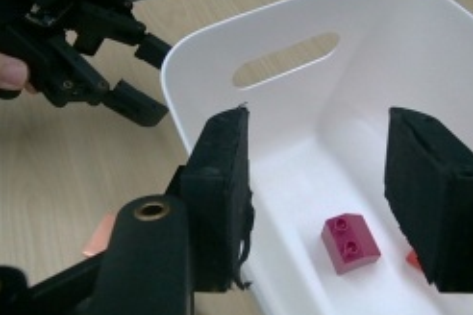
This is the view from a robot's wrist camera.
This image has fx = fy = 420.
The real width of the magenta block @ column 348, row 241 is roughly 3.2 cm.
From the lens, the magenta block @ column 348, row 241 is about 27.5 cm away.
